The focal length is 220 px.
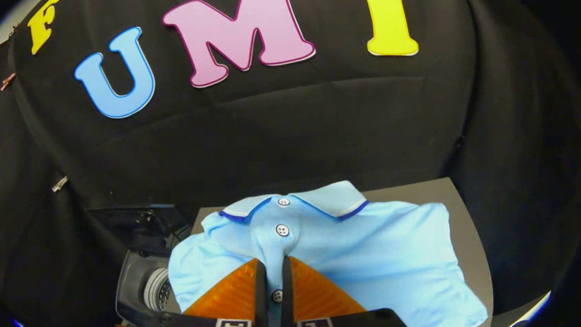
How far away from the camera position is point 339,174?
0.793m

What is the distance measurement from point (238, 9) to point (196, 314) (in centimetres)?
63.1

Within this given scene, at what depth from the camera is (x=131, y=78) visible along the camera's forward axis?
498 millimetres

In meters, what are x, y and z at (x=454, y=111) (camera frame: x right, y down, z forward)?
(0.610, -0.221, 0.623)

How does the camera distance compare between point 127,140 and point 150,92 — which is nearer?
point 150,92

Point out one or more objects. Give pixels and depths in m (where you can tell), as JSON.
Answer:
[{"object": "washing machine", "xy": [148, 286], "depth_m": 0.461}, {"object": "light blue polo shirt", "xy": [372, 253]}]

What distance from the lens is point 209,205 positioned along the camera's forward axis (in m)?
0.883

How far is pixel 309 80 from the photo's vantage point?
0.561 metres

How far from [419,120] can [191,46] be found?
75.5 cm

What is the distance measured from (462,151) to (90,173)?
5.476 feet

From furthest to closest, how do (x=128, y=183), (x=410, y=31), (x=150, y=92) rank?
(x=128, y=183) > (x=150, y=92) > (x=410, y=31)

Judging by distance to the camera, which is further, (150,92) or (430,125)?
(430,125)

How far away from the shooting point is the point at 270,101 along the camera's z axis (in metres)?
0.598

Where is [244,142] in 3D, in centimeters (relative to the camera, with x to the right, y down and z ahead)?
(-14.5, -7.5, 68.7)

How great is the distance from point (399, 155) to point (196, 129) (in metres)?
0.716

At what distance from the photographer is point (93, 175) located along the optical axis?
0.744 metres

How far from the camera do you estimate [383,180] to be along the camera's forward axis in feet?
2.714

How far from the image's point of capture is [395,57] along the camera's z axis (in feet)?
1.674
